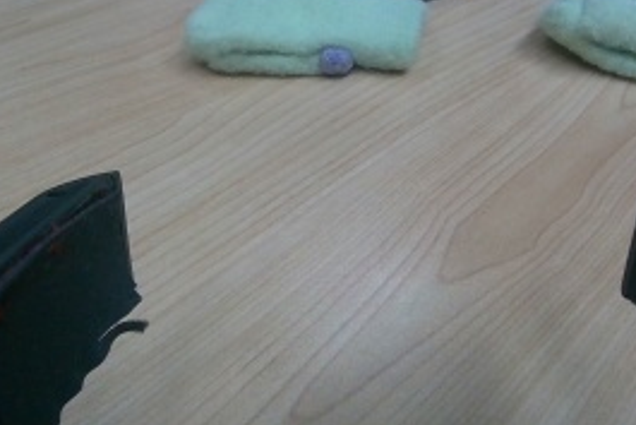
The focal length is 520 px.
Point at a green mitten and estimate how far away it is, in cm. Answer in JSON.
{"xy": [270, 27], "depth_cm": 24.1}
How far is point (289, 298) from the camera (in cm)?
15.2
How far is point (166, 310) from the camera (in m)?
0.149
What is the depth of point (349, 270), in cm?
15.9
